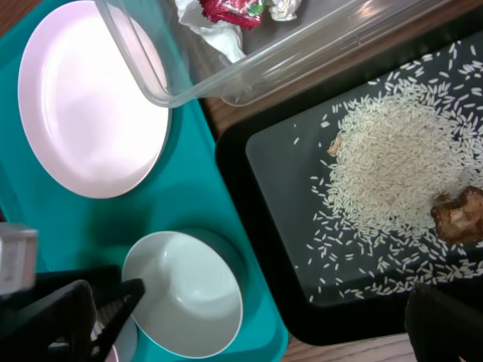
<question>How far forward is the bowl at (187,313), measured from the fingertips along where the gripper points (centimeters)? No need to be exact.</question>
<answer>17 cm along the approach axis.</answer>
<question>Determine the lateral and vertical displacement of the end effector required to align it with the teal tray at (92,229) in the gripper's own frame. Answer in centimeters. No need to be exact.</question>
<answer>Go 18 cm left and 14 cm down.</answer>
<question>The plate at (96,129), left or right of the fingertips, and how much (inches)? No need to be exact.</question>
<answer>For the plate at (96,129): 6 in left.</answer>
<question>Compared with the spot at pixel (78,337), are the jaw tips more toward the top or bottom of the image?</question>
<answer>The jaw tips are nearer the top of the image than the spot at pixel (78,337).</answer>
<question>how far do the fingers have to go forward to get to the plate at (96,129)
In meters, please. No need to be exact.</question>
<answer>Around 0.26 m to go.</answer>
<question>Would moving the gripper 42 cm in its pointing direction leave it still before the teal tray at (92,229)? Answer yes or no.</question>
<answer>no</answer>
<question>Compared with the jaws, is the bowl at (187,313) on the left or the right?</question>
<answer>The bowl at (187,313)? left.</answer>
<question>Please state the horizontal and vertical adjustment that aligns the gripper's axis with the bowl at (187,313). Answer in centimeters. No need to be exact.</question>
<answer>It's 6 cm left and 19 cm down in the gripper's frame.</answer>
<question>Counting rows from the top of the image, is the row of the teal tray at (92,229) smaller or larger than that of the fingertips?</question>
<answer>The row number is smaller for the teal tray at (92,229).</answer>
